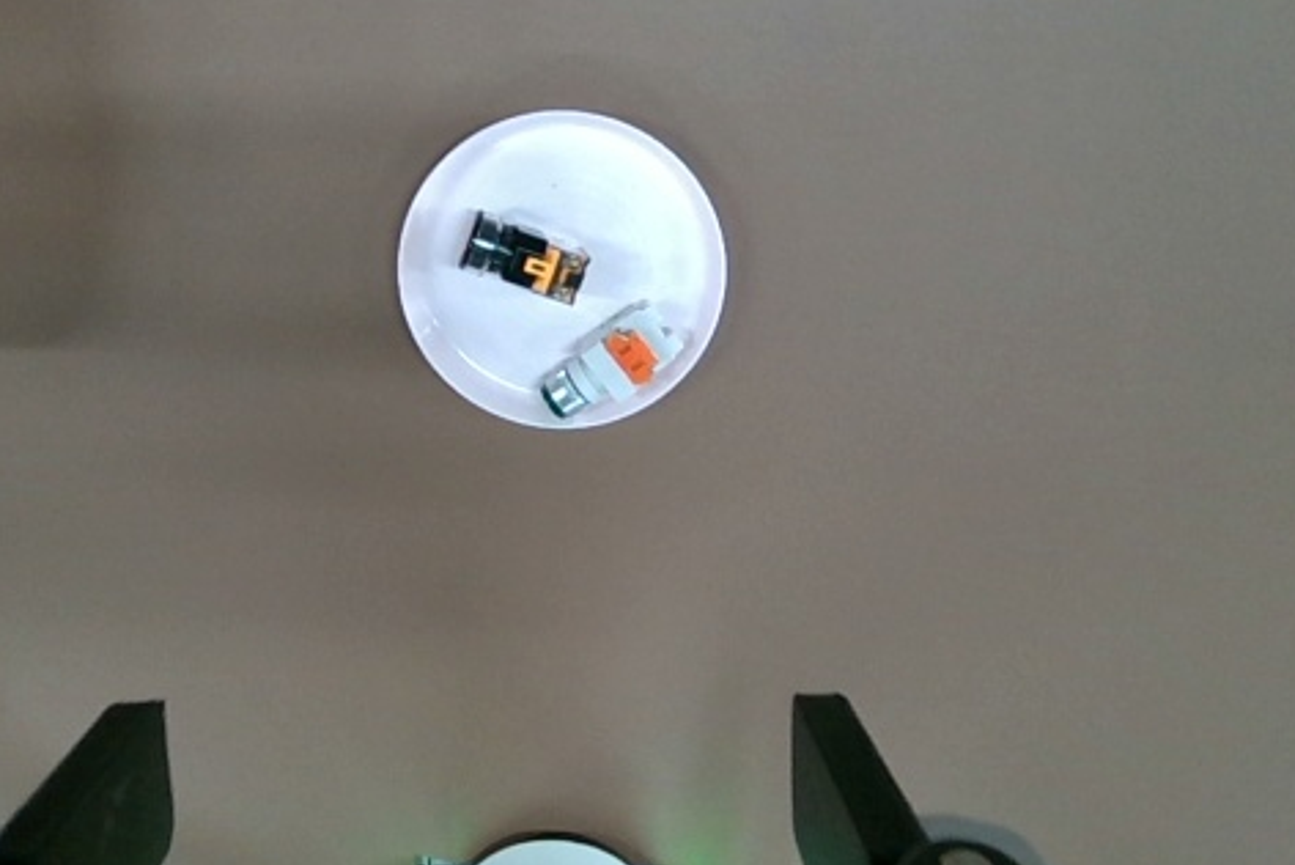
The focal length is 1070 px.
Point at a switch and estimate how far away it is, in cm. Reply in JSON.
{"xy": [522, 256], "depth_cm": 57.9}
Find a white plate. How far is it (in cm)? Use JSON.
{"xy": [495, 333], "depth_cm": 62.3}
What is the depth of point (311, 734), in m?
0.727
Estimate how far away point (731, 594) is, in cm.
67.8
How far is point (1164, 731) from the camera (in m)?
0.696
